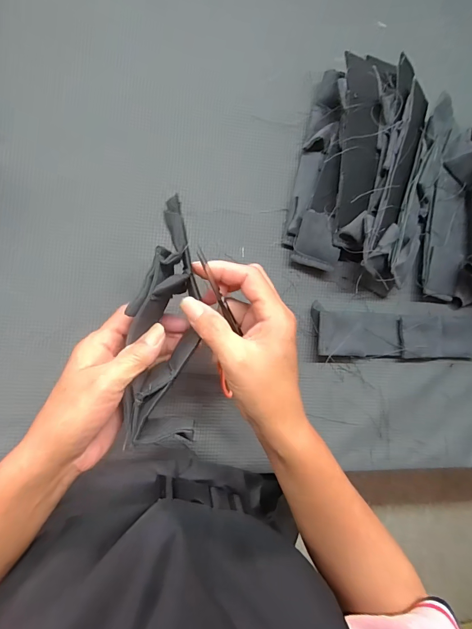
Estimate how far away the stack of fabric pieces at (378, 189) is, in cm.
36.3
